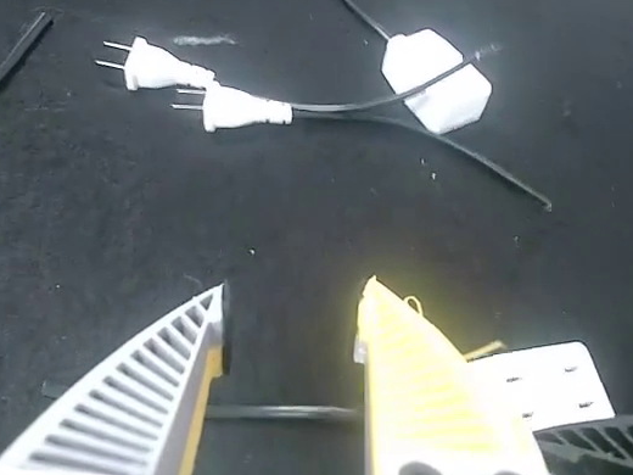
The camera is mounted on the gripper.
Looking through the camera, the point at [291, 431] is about 193 millimeters away.
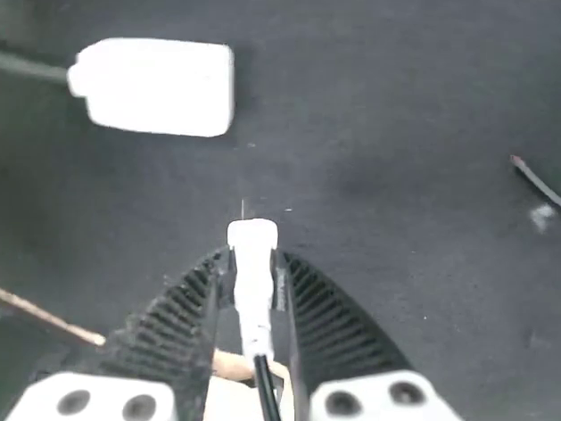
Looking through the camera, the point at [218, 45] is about 148 millimeters away.
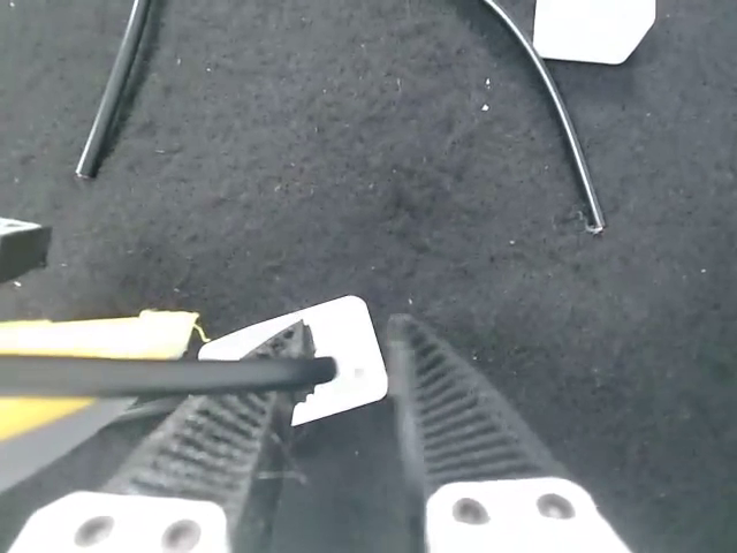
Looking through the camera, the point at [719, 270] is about 161 millimeters away.
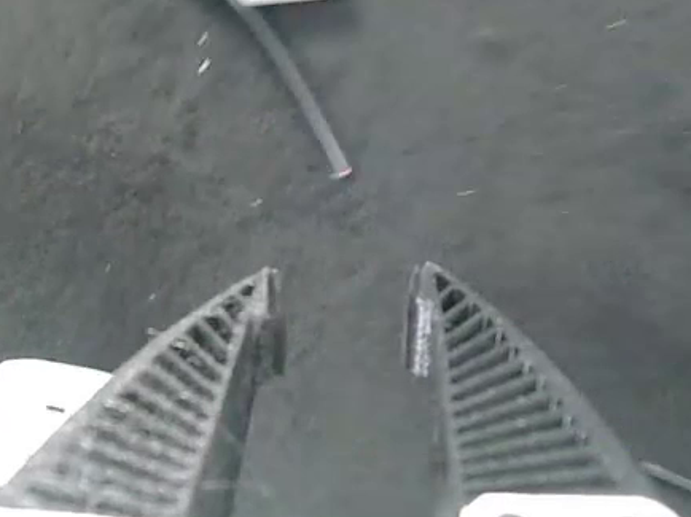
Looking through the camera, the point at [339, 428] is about 193 millimeters away.
